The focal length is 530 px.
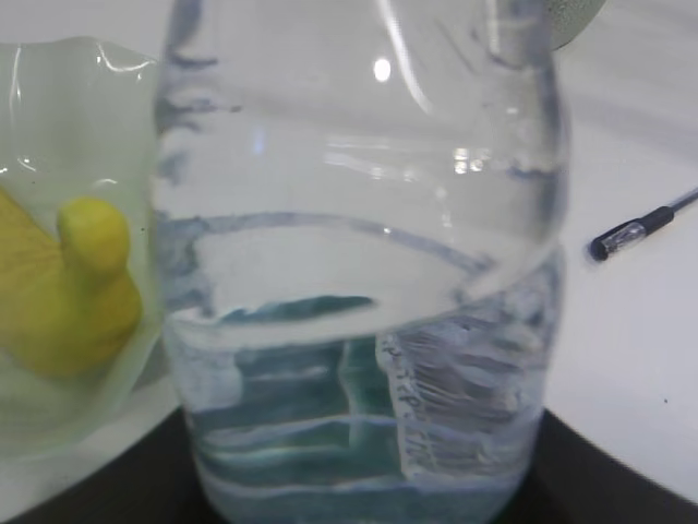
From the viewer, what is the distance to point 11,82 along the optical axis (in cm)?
26.0

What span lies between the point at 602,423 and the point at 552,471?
0.537 feet

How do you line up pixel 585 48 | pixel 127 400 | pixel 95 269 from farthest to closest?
pixel 585 48 > pixel 127 400 > pixel 95 269

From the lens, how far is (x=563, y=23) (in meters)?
0.45

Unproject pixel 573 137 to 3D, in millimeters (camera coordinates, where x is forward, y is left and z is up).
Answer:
(375, -155, 75)

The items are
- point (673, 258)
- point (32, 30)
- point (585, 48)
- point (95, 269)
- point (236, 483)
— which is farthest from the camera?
point (585, 48)

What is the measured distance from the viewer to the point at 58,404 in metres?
0.18

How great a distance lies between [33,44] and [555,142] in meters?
0.31

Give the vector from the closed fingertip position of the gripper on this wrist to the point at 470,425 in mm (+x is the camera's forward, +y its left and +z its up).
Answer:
(-24, -19, -1)

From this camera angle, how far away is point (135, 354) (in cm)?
15.0

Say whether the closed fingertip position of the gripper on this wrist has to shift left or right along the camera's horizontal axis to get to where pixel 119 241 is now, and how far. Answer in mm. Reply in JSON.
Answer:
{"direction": "left", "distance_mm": 60}

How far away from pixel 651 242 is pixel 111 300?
0.28m

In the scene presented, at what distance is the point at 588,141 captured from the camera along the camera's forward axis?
0.37 meters

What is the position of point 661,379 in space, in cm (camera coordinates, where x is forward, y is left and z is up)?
(23.2, -13.4, -5.8)

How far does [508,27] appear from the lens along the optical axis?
439 mm

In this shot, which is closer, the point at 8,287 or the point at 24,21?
the point at 8,287

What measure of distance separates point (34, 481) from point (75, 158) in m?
0.16

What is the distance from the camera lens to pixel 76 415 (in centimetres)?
17.6

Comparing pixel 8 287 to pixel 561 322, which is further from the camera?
pixel 561 322

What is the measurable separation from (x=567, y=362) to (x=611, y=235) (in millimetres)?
93

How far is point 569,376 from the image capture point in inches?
8.97

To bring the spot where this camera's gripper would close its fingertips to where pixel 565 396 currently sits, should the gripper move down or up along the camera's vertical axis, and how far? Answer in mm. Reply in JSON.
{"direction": "down", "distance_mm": 30}

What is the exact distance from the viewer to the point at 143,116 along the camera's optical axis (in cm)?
26.5

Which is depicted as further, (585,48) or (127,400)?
(585,48)

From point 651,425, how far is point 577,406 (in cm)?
3.0

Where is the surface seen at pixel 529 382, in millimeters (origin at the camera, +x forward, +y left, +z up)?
(218, -72, -56)

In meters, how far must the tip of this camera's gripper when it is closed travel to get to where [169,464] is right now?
0.05
